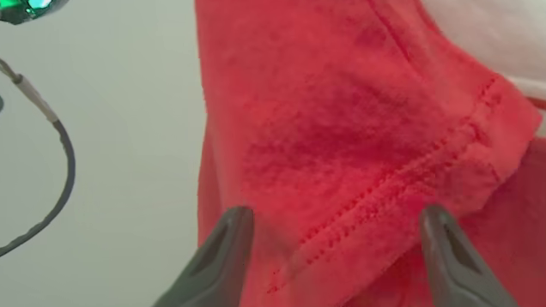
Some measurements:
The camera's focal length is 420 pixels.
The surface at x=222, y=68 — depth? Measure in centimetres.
13.7 cm
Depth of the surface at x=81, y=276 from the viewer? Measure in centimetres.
69.8 cm
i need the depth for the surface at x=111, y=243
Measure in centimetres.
72.1 cm
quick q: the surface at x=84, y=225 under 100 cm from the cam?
Yep
